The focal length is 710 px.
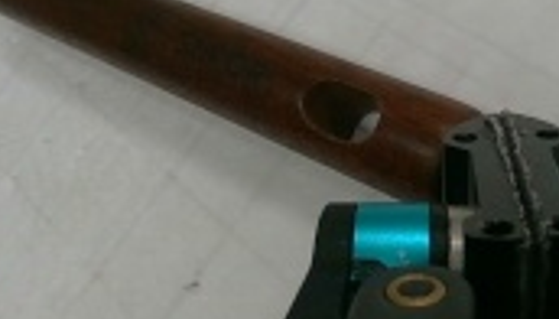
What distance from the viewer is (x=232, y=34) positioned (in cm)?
13.5

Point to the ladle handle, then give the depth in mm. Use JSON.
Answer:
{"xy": [196, 60], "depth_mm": 138}

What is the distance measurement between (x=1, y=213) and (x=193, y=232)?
0.170 feet

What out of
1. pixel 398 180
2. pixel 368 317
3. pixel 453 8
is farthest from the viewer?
pixel 453 8

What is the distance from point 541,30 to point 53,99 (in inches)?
4.34

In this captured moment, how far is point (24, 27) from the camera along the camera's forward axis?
0.612 ft

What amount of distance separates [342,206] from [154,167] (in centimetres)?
6.9

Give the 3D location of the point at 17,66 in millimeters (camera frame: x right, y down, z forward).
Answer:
(-60, -22, 183)

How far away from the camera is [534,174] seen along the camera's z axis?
0.078 metres

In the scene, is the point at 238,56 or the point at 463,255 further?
the point at 238,56

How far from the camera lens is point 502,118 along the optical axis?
0.091m

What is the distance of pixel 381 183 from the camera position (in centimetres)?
10.3

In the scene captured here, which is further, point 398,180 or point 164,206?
point 164,206

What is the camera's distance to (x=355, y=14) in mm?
137

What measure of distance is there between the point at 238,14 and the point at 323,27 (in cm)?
2.1

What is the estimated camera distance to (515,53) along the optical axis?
4.59 inches

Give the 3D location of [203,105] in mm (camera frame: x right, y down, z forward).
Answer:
(-14, -10, 142)

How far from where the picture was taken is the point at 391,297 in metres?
0.066
